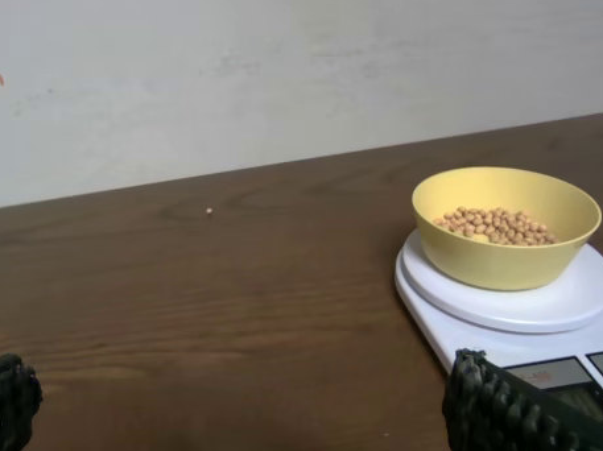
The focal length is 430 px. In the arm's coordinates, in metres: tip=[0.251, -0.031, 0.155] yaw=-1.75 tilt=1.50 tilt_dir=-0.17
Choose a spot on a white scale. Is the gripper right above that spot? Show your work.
White scale: pixel (558, 339)
Going straight down, the gripper lands: below the picture
Offset right in the picture ≈ 0.188 m
Offset up in the picture ≈ 0.135 m
Picture right, in the arm's axes = (cos(yaw), sin(yaw)) = (cos(-1.75), sin(-1.75)) = (-0.178, -0.984)
Picture up, in the arm's axes = (-sin(yaw), cos(yaw)) = (0.984, -0.178)
Move = offset right × picture right + offset up × picture up = 0.188 × (-0.178, -0.984) + 0.135 × (0.984, -0.178) = (0.099, -0.209) m
Target = tip + move = (0.251, -0.031) + (0.099, -0.209) = (0.350, -0.240) m
Length of the move = √(0.099² + (-0.209)²) = 0.231 m
Lined up (within 0.02 m)? 0.231 ≥ 0.02, so no
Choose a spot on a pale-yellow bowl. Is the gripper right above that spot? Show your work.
Pale-yellow bowl: pixel (504, 228)
Going straight down, the gripper lands: below the picture
Offset right in the picture ≈ 0.194 m
Offset up in the picture ≈ 0.224 m
Picture right, in the arm's axes = (cos(yaw), sin(yaw)) = (cos(-1.75), sin(-1.75)) = (-0.178, -0.984)
Picture up, in the arm's axes = (-sin(yaw), cos(yaw)) = (0.984, -0.178)
Move = offset right × picture right + offset up × picture up = 0.194 × (-0.178, -0.984) + 0.224 × (0.984, -0.178) = (0.186, -0.231) m
Target = tip + move = (0.251, -0.031) + (0.186, -0.231) = (0.437, -0.262) m
Length of the move = √(0.186² + (-0.231)²) = 0.297 m
Lined up (within 0.02 m)? 0.297 ≥ 0.02, so no
